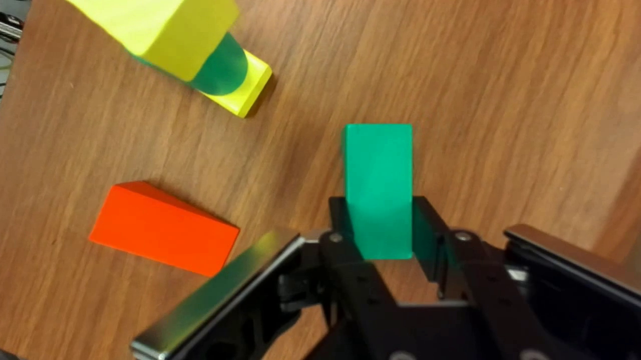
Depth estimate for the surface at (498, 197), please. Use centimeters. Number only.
18.1
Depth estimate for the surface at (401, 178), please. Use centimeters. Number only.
15.5
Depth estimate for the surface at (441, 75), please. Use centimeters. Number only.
17.9
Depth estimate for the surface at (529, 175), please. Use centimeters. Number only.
18.0
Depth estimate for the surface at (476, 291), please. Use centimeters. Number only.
9.3
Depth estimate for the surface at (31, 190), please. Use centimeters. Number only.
19.8
